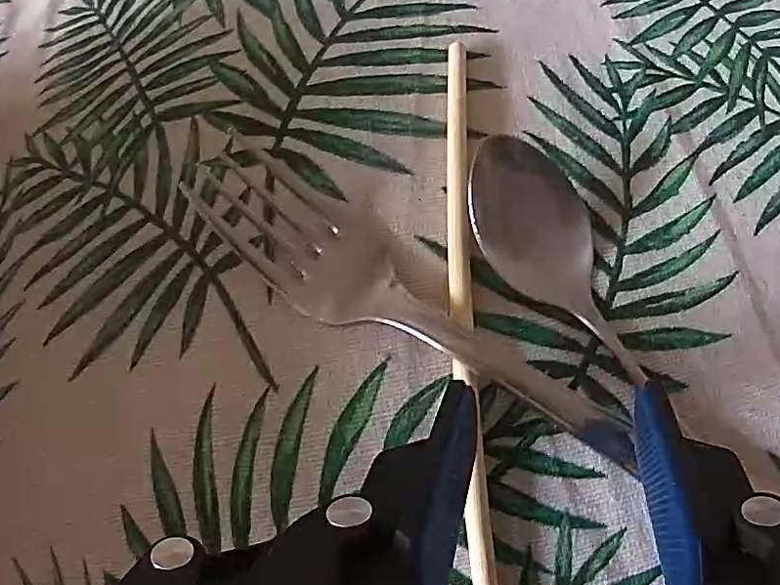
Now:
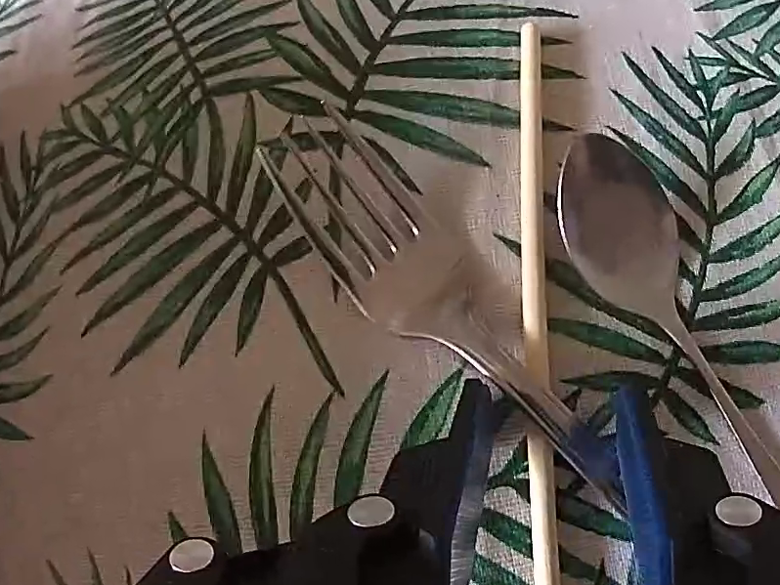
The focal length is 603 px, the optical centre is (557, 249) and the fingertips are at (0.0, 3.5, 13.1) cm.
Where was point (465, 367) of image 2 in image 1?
[392, 360]
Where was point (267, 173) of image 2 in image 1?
[209, 189]
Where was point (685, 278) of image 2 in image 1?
[601, 270]
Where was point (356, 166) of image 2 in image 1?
[288, 179]
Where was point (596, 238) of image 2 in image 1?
[506, 235]
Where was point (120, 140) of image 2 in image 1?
[78, 164]
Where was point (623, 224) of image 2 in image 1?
[531, 220]
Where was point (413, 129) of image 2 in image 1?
[341, 143]
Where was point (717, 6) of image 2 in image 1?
[635, 13]
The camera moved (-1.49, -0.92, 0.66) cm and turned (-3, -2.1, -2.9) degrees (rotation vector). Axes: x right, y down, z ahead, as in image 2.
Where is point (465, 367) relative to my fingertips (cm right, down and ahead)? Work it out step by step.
Same point in image 1: (392, 360)
Lens distortion: too large to triangulate
Estimated depth: about 13.2 cm
Right of the camera = (x - centre x) * depth / focal length = (465 - 557) * 13.2 / 603 = -2.0 cm
Down from the camera = (y - centre y) * depth / focal length = (367 - 249) * 13.2 / 603 = 2.6 cm
Offset = (right, down, depth) - fingertips = (-2.0, 2.6, 13.2) - (0.0, 3.5, 13.1) = (-2.0, -0.9, 0.1) cm
Is that point where the fingertips would close? maybe
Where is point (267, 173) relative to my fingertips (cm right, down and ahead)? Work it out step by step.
Same point in image 1: (209, 189)
Lens distortion: too large to triangulate
Estimated depth: about 14.1 cm
Right of the camera: about -7.4 cm
Down from the camera: about -1.9 cm
Offset = (right, down, depth) - fingertips = (-7.4, -1.9, 14.1) - (0.0, 3.5, 13.1) = (-7.4, -5.4, 1.0) cm
Is that point where the fingertips would close? no
